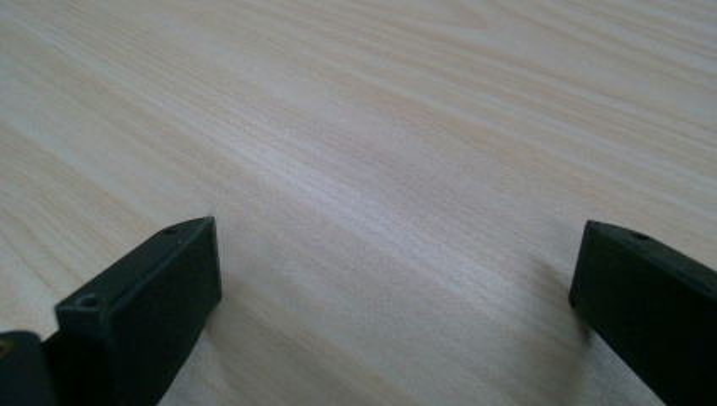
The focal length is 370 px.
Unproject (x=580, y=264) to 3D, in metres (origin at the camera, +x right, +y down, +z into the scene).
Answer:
(0.050, 0.014, 0.082)

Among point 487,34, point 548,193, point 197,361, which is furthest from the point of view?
point 487,34

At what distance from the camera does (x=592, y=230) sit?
7.7 cm

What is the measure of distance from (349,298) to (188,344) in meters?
0.042

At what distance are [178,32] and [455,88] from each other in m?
0.110

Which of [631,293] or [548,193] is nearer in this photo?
[631,293]

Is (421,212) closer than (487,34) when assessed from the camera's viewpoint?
Yes

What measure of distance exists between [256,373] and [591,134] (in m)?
0.127

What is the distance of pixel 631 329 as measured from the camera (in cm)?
6.7

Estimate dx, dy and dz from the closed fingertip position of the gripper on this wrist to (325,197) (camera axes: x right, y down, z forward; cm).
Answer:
(-1.9, -0.8, 0.1)

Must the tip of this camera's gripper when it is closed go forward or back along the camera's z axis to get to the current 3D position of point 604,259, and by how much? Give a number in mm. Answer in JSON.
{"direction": "back", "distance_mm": 38}

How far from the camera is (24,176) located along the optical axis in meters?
0.116

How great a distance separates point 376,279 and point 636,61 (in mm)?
131

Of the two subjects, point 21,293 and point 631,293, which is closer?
point 631,293

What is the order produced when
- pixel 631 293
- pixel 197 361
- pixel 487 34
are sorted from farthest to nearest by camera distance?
pixel 487 34, pixel 197 361, pixel 631 293

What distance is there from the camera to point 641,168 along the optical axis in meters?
0.118

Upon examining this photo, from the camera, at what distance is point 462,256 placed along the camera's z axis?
0.105 meters

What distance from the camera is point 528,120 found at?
126 millimetres

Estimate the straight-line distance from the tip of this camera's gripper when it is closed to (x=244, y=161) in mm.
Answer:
50

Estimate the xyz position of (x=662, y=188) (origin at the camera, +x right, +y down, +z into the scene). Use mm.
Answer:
(95, -4, 114)

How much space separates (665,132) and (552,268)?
6.8 cm

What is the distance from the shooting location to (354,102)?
0.129 metres

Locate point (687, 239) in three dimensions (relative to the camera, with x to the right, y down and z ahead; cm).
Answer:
(9.7, 1.1, 10.7)

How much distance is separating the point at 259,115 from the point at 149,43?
0.196 ft

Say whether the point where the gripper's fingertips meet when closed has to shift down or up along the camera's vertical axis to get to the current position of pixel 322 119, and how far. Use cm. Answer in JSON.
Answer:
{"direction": "up", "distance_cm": 3.5}

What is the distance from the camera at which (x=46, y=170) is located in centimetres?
11.7

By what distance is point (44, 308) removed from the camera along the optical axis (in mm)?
98
